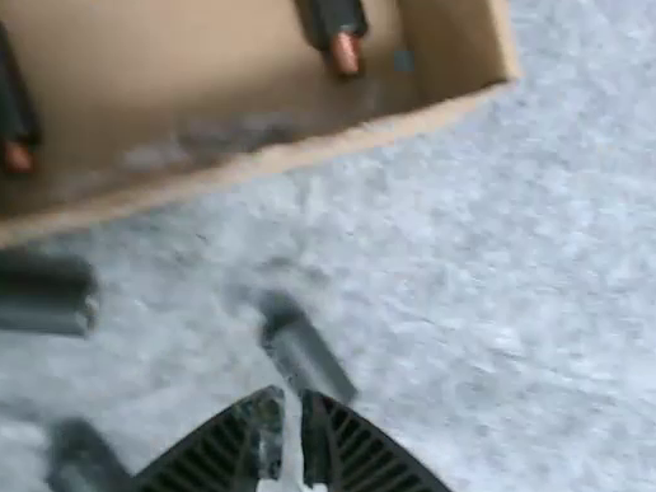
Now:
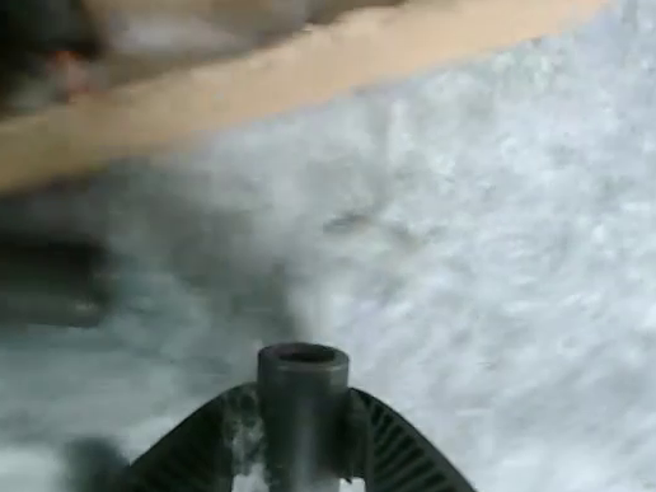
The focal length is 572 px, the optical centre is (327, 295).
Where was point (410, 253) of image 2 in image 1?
[321, 287]
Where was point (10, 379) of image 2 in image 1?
[18, 373]
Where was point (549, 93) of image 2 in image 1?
[429, 171]
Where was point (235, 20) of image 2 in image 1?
[195, 115]
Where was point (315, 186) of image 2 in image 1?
[252, 235]
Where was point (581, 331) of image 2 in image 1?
[449, 346]
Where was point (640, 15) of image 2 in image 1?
[500, 114]
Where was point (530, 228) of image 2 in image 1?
[413, 270]
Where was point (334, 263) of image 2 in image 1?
[265, 293]
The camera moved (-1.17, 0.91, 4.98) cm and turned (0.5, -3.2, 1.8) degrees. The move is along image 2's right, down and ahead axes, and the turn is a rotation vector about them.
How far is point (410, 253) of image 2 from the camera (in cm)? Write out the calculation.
Match in image 1: (321, 287)
Lens distortion: small
Without the rotation = (321, 287) rotated by (-0.5, 3.2, -1.8) degrees = (353, 292)
Shift in x = 353 - 410 = -57 px
Pixels from centre = 353 - 327 = 26 px
Depth = (focal length * move right - pixels from centre * move ahead) / shift = (572 * (-1.17) - 26 * 4.98) / (-57) = (-669.24 - 129.48) / (-57) = -798.72 / (-57) = 14.0 cm
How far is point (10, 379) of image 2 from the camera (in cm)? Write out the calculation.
Match in image 1: (18, 373)
Lens distortion: small
Without the rotation = (18, 373) rotated by (-0.5, 3.2, -1.8) degrees = (60, 385)
Shift in x = 60 - 10 = 50 px
Pixels from centre = 60 - 327 = -267 px
Depth = (focal length * move right - pixels from centre * move ahead) / shift = (572 * (-1.17) - (-267) * 4.98) / 50 = (-669.24 - (-1329.66)) / 50 = 660.42 / 50 = 13.2 cm
